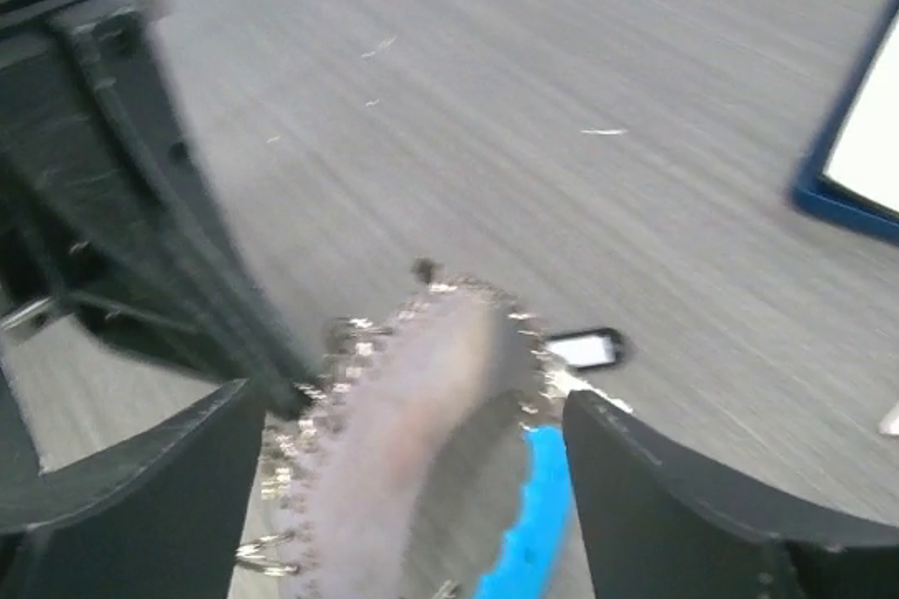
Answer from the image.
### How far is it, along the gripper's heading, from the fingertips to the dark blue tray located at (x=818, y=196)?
approx. 18.0 centimetres

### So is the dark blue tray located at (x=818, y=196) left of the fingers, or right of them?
right

